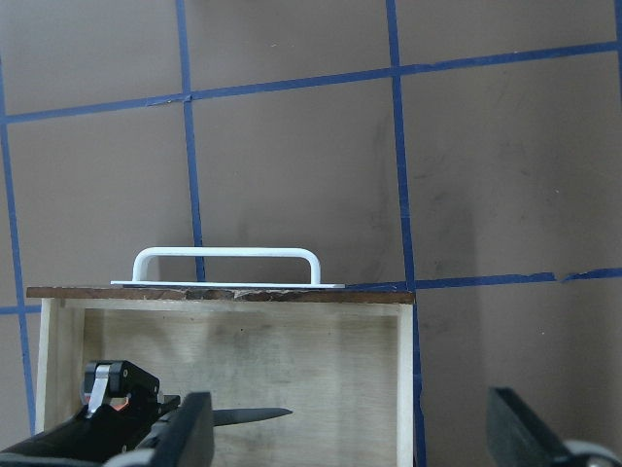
what depth is point (266, 378) at -> In this image, the depth of point (266, 378) is roughly 0.405 m.
Compute the depth of point (113, 197) in camera coordinates. -> Point (113, 197) appears at a camera distance of 0.542 m.
Say which is nearer to the lens: point (265, 121) or point (150, 354). -> In the comparison between point (265, 121) and point (150, 354), the closer to the camera is point (150, 354).
